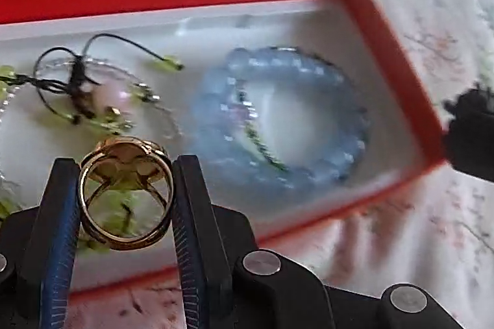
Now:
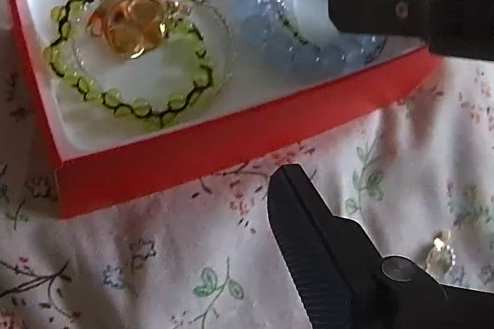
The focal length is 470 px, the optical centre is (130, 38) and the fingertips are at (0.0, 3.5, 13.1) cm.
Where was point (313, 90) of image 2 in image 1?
[273, 223]
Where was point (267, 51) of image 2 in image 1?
[225, 167]
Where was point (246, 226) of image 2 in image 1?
out of view
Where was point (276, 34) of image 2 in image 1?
[239, 147]
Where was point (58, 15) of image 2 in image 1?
out of view
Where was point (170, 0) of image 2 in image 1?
[111, 105]
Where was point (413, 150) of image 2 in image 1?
[371, 267]
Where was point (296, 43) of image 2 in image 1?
[260, 160]
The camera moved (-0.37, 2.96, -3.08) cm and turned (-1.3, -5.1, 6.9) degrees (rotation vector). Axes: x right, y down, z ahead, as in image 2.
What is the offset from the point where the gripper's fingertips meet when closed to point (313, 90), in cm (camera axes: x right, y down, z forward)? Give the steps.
Match in image 1: (273, 223)
Lens distortion: too large to triangulate
Depth by eye ~ 14.2 cm
Right of the camera ~ 5.9 cm
Down from the camera ~ 1.7 cm
From the fingertips = (right, down, depth) - fingertips = (5.9, 1.7, 14.2) - (0.0, 3.5, 13.1) = (5.9, -1.8, 1.1) cm
Is that point where the fingertips would close? no
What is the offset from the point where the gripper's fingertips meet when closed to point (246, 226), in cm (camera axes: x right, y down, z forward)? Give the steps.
Match in image 1: out of view, so can't triangulate
Depth by eye ~ 16.9 cm
Right of the camera ~ 4.5 cm
Down from the camera ~ 7.3 cm
From the fingertips = (right, down, depth) - fingertips = (4.5, 7.3, 16.9) - (0.0, 3.5, 13.1) = (4.5, 3.8, 3.8) cm
Is that point where the fingertips would close? no
